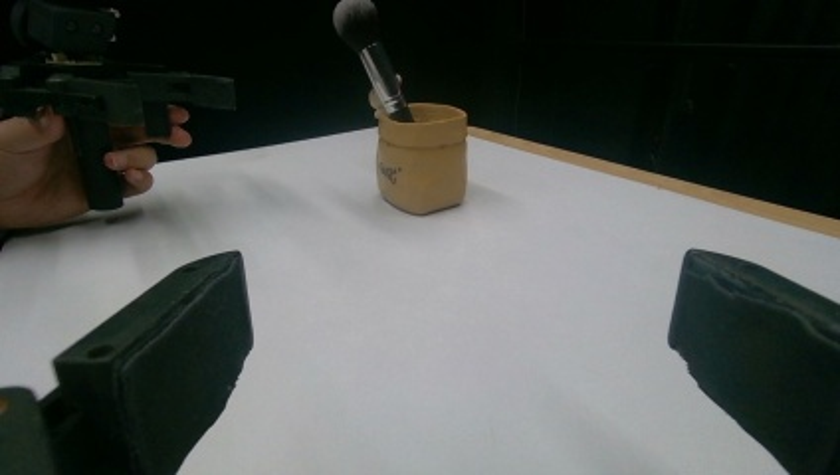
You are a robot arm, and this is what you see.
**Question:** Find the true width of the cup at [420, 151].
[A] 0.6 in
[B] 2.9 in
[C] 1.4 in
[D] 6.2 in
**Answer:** B

